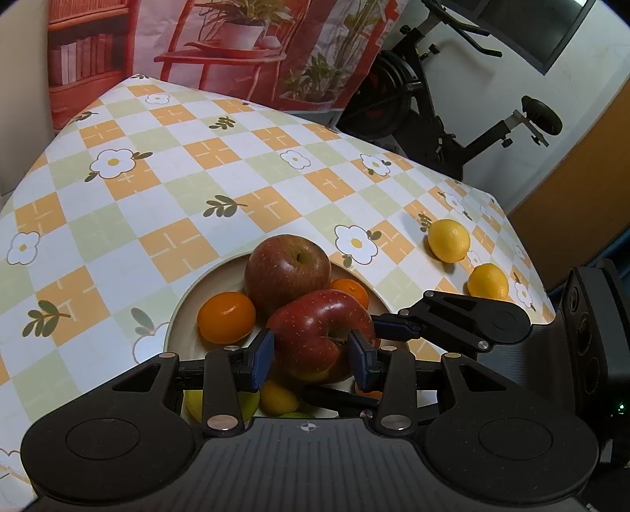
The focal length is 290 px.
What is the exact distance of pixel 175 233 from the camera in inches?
9.79

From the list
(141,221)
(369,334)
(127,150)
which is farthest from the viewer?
(127,150)

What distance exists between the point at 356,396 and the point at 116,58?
766mm

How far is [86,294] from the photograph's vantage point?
18.4 cm

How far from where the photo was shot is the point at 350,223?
0.348 meters

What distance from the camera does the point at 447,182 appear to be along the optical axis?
1.820 ft

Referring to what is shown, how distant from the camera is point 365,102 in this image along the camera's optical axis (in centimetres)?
127.1

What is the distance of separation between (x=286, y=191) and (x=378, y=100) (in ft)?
3.882

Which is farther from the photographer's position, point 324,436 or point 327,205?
point 327,205

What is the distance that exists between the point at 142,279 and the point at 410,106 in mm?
1357

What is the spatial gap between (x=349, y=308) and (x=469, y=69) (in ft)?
5.143

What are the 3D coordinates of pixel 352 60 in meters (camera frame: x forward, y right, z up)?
(0.994, 0.178, 0.852)

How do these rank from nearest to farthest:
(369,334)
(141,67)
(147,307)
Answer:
(369,334) < (147,307) < (141,67)

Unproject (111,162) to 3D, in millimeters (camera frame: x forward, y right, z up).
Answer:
(261, -221, 117)

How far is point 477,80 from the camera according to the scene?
1076 millimetres

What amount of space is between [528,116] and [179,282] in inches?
50.98

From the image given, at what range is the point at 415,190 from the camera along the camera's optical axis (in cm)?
47.0

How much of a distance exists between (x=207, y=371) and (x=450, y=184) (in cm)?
61.4

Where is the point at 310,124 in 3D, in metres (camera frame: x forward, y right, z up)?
(0.468, 0.002, 0.246)

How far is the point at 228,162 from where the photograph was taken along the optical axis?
1.080ft

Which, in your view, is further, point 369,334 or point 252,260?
point 252,260

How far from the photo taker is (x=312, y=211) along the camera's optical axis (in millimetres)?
334

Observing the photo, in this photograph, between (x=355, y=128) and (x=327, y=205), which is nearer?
(x=327, y=205)
